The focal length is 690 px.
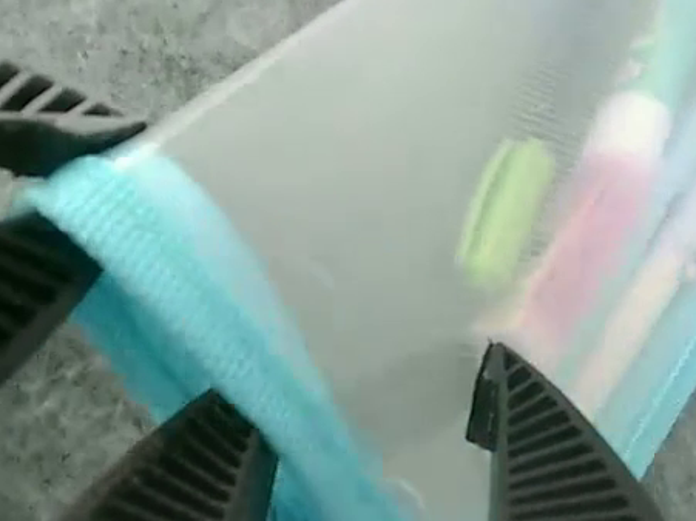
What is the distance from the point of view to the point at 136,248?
0.121m

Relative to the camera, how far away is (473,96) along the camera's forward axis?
193mm

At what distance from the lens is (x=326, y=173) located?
6.83 inches

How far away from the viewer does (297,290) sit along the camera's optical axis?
16.6 centimetres

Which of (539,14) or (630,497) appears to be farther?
(539,14)

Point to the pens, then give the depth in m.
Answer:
(621,227), 0.201 m

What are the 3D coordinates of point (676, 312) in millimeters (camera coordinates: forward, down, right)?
(196, 15, 94)

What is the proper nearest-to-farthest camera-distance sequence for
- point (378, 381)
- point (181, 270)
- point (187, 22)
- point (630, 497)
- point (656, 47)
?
point (630, 497) < point (181, 270) < point (378, 381) < point (187, 22) < point (656, 47)

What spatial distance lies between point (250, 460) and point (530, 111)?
0.138 meters

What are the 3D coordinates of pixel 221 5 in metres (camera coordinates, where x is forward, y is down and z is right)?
(0.197, -0.072, -0.035)

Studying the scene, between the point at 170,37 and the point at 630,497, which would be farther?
the point at 170,37

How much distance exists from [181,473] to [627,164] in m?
0.163

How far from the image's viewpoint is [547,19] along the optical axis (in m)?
0.203

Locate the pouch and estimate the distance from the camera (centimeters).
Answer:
(374,148), 18.0 centimeters

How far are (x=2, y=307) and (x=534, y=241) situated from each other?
0.137 meters

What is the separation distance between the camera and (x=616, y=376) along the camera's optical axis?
7.42 inches

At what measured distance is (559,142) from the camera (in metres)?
0.204

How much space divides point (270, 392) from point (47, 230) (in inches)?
2.00

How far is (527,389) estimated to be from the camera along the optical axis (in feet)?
0.402
